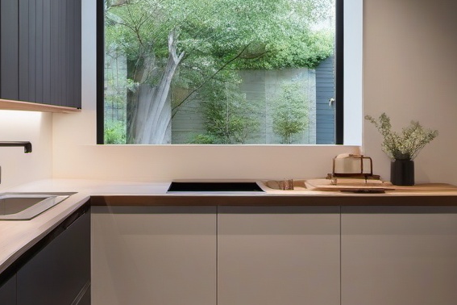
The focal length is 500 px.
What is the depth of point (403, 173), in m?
3.039
